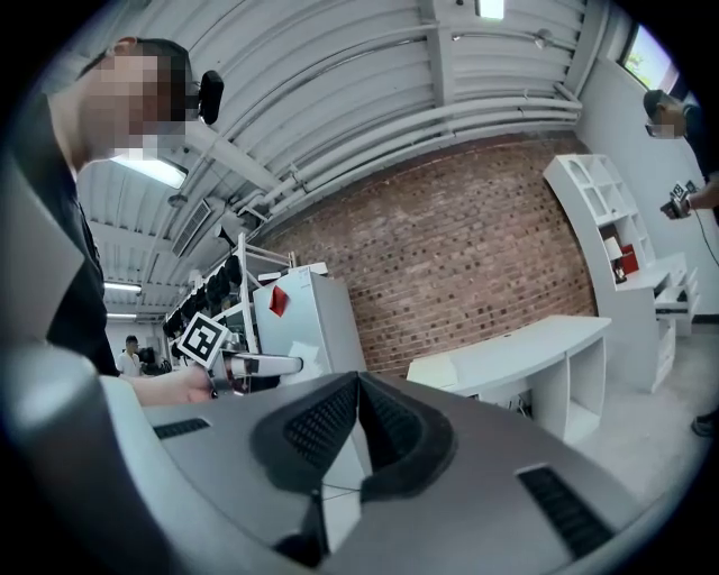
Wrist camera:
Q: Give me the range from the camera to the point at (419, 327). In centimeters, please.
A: 126.7
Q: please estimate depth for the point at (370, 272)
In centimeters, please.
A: 145.5
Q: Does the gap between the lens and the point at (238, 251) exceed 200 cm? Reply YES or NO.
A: NO.
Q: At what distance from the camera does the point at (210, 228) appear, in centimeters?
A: 161.5
